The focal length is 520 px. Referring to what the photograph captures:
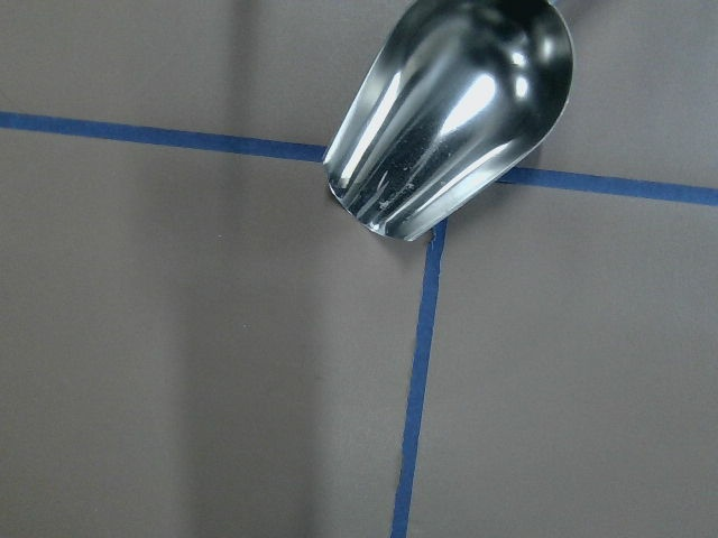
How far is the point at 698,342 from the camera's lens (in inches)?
12.52

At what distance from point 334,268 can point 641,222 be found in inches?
7.37

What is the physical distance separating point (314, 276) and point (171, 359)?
10.8 centimetres

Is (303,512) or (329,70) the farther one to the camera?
(303,512)

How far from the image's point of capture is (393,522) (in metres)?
0.338

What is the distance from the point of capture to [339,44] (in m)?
0.308

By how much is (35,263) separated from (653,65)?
0.397 m

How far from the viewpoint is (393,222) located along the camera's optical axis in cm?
30.7

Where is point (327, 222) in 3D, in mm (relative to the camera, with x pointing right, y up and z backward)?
(-21, 28, -320)

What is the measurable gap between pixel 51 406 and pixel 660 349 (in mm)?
391

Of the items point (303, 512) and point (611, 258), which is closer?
point (611, 258)

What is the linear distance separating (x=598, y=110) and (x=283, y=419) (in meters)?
0.271

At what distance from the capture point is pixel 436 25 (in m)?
0.279

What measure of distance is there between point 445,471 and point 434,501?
2.2 centimetres

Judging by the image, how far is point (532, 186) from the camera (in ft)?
1.025

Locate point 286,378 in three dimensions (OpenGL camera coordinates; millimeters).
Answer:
(-47, -71, -332)

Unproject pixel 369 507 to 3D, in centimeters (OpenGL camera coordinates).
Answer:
(0.6, -15.7, -33.8)

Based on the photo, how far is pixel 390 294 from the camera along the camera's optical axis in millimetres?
323

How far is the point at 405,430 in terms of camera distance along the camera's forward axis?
0.332m

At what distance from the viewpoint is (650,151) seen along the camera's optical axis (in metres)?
0.307
